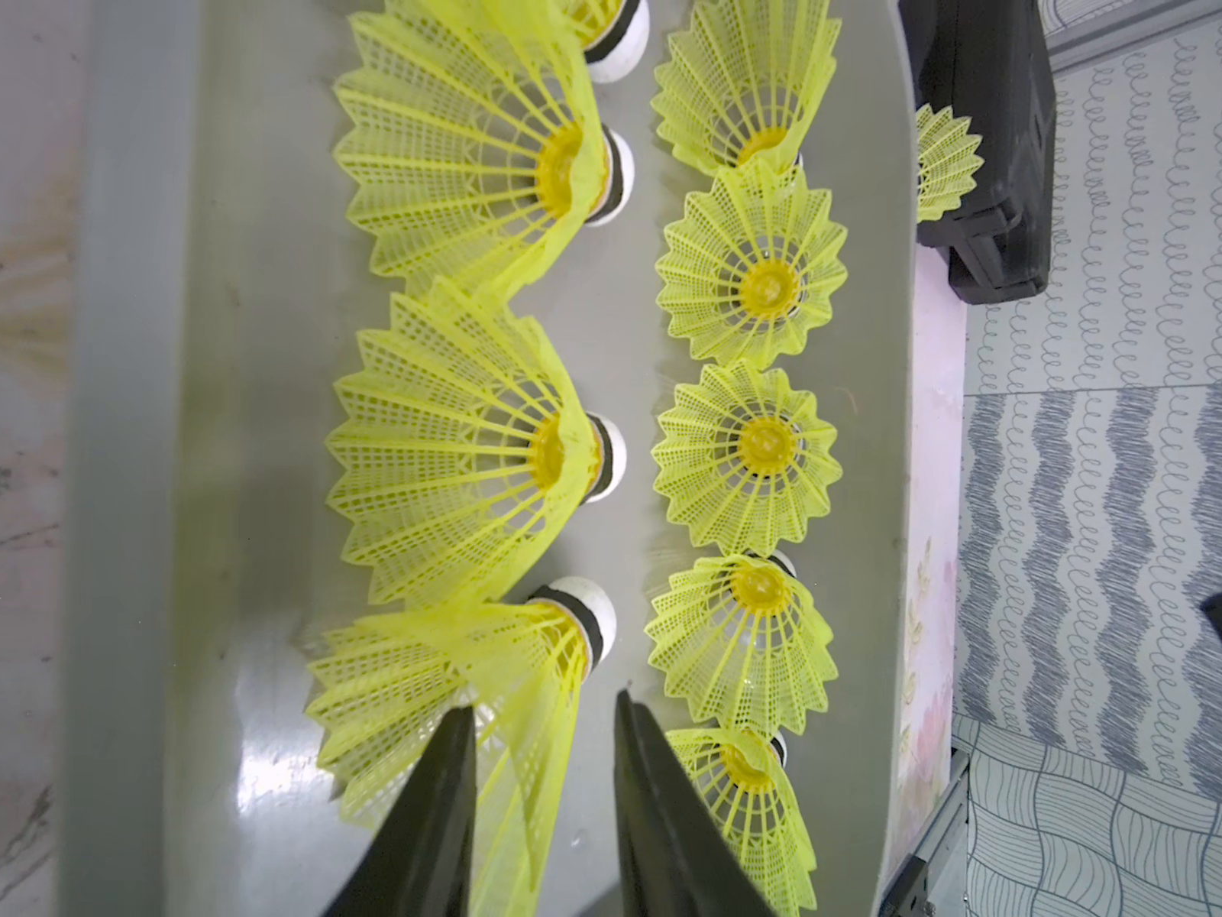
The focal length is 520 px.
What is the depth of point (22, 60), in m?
0.087
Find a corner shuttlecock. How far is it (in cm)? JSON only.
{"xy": [753, 272], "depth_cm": 20.9}
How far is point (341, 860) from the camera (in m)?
0.124
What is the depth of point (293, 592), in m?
0.115
